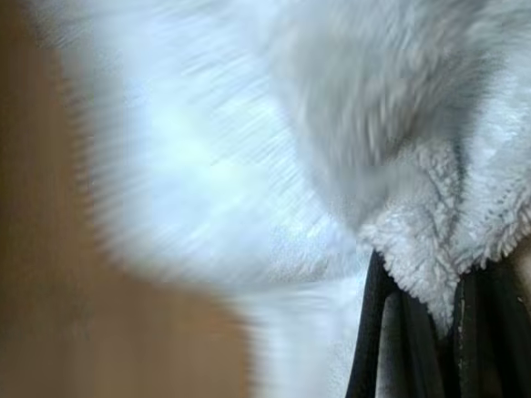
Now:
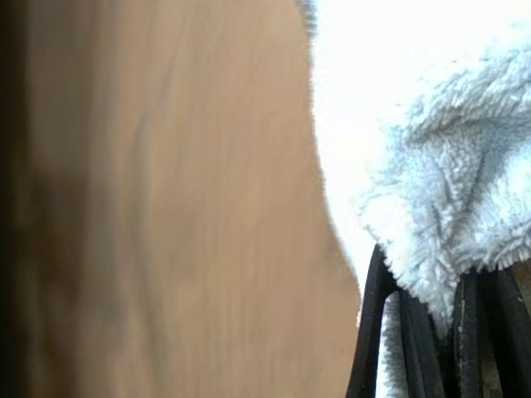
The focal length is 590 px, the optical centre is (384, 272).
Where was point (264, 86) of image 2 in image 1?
out of view
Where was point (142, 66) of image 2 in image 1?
out of view
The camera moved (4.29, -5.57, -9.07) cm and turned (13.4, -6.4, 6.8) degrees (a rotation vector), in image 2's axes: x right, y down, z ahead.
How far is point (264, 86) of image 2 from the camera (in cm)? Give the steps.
In image 1: out of view, so can't triangulate
Depth ≈ 18.6 cm
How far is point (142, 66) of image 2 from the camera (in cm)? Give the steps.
In image 1: out of view, so can't triangulate
Depth ≈ 20.8 cm
